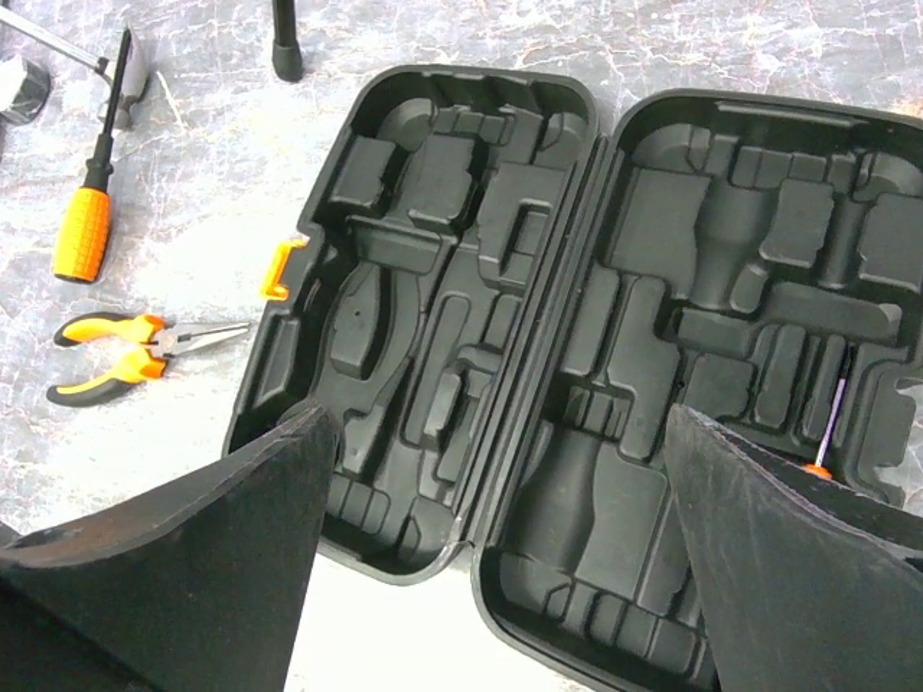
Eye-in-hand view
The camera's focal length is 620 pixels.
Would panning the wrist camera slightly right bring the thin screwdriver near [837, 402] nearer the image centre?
yes

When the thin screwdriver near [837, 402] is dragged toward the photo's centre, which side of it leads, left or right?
left

